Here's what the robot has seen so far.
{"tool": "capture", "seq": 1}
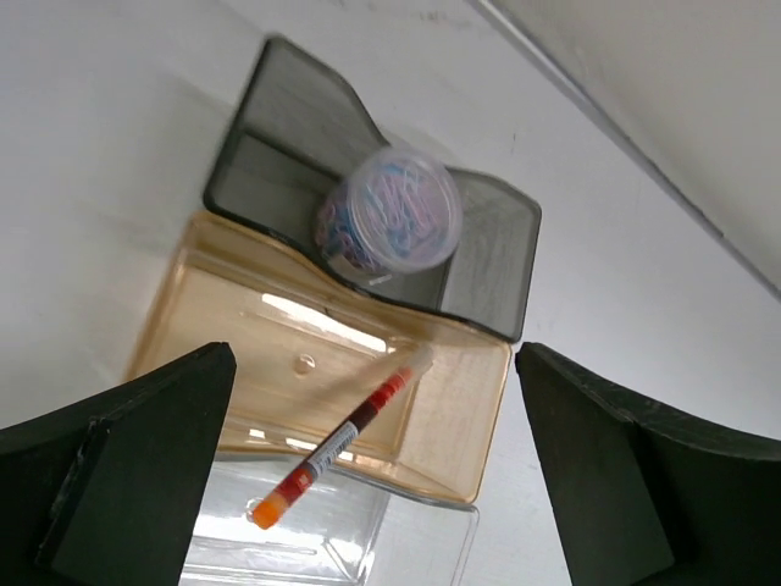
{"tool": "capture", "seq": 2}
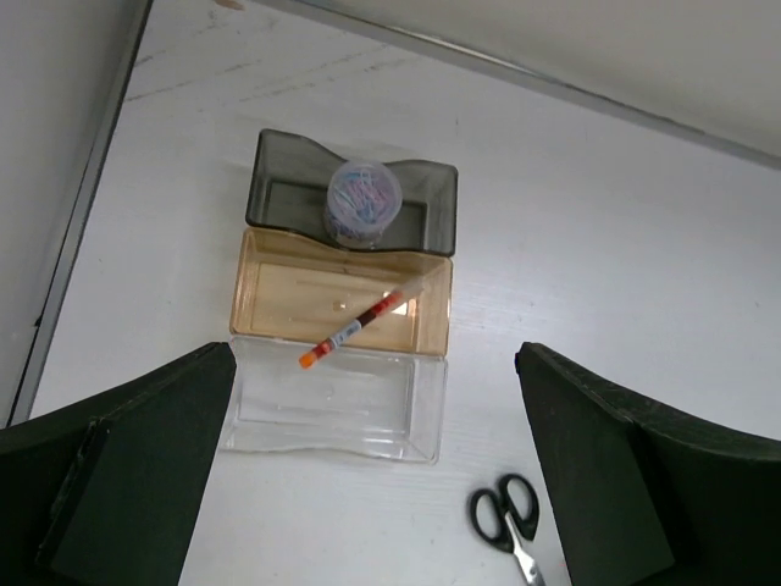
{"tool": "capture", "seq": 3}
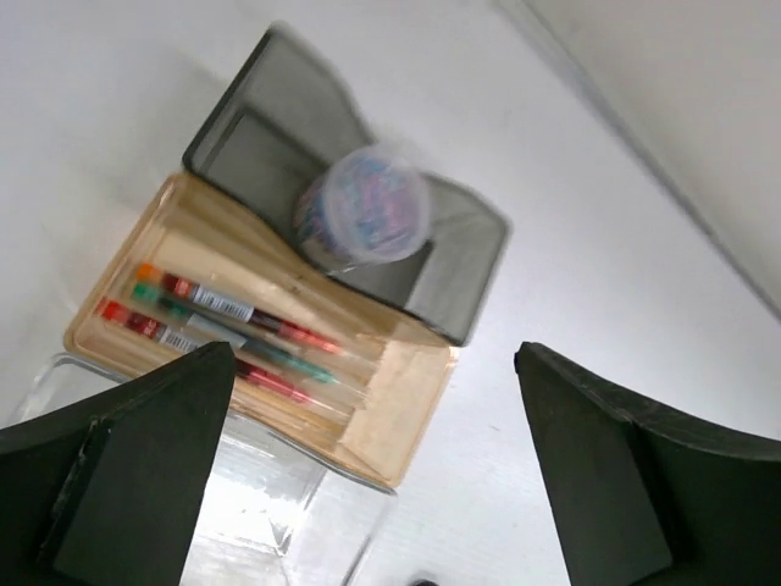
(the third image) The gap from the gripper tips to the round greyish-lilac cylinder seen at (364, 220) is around 11.7 centimetres.
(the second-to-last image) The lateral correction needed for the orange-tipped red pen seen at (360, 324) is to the left.
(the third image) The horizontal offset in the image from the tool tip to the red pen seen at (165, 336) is 11.1 centimetres to the left.
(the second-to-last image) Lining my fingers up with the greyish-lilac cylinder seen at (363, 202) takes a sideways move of 1.8 centimetres to the left.
